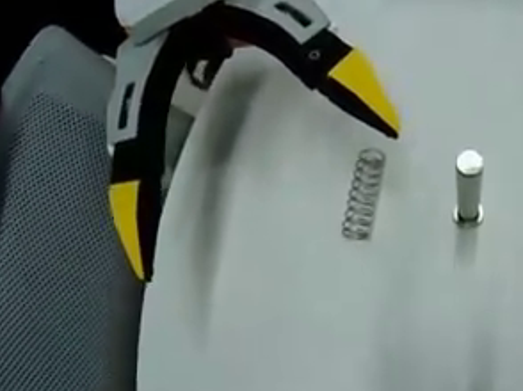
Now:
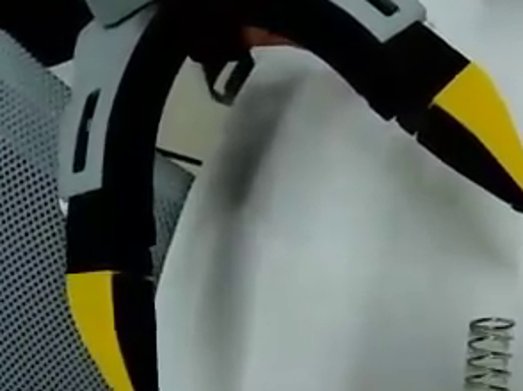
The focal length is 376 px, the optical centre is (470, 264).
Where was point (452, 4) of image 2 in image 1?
out of view
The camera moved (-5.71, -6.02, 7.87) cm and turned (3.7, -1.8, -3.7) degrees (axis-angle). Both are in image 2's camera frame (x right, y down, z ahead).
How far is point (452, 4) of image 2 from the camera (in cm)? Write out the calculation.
Same point in image 1: out of view, so can't triangulate
Estimated depth ≈ 20.3 cm
